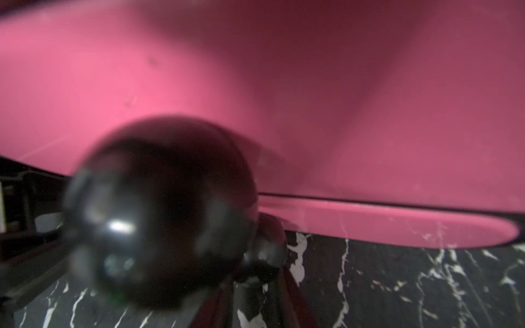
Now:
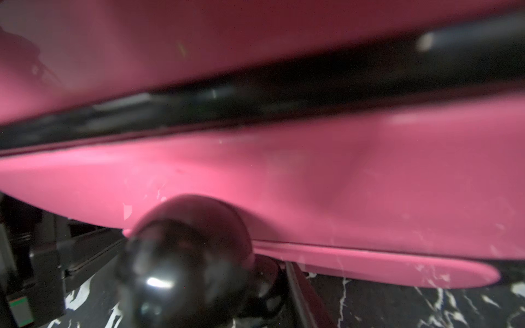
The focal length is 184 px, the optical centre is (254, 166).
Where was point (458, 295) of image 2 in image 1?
[461, 250]
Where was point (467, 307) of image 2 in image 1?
[467, 260]
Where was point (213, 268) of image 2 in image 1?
moved
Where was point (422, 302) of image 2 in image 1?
[423, 256]
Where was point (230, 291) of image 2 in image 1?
moved
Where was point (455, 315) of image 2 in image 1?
[455, 267]
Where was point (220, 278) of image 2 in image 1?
moved
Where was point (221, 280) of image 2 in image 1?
moved
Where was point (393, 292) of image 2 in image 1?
[396, 248]
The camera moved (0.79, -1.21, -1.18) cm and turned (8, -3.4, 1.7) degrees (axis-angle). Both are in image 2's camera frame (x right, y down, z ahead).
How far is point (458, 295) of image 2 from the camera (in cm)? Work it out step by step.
Same point in image 1: (461, 250)
Lens distortion: small, but non-square pixels can throw off triangulation
Estimated depth: about 9.3 cm
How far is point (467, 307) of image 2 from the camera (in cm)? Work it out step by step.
Same point in image 1: (467, 260)
Lens distortion: small, but non-square pixels can throw off triangulation
Estimated depth: about 9.0 cm
